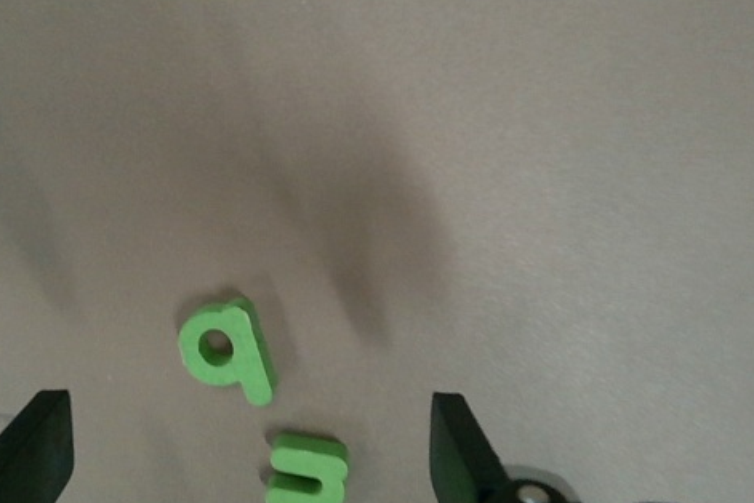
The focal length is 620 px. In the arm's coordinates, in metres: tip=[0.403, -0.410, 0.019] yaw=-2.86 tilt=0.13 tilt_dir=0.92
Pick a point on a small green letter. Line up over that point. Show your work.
Small green letter: at (244, 364)
Where the gripper would land: (261, 394)
Error right in the image ≈ -0.005 m
Error up in the image ≈ 0.010 m
Image right, in the arm's axes = (cos(yaw), sin(yaw)) = (cos(-2.86), sin(-2.86)) = (-0.961, -0.278)
Image up, in the arm's axes = (-sin(yaw), cos(yaw)) = (0.278, -0.961)
Move = error right × image right + error up × image up = -0.005 × (-0.961, -0.278) + 0.010 × (0.278, -0.961) = (0.008, -0.008) m
Goal = tip + move = (0.403, -0.410) + (0.008, -0.008) = (0.411, -0.418) m
Length of the move = √(0.008² + (-0.008)²) = 0.011 m
Already lined up (within 0.02 m)? 0.011 < 0.02, so yes
